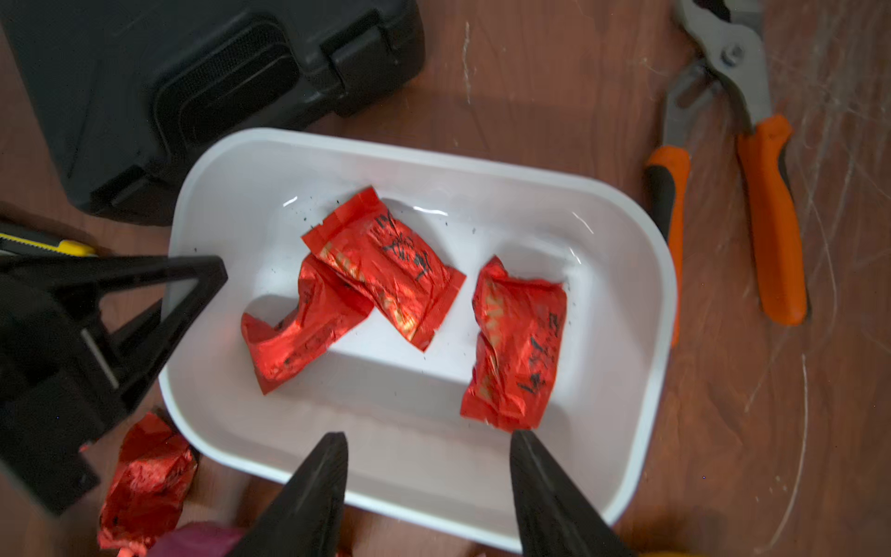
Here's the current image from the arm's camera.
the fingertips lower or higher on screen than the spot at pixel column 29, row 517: higher
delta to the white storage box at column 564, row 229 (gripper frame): 8 centimeters right, 3 centimeters up and 12 centimeters forward
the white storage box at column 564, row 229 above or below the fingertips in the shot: above
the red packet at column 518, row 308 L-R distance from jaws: 5 centimeters right
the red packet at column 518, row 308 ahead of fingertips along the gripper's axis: 10 centimeters
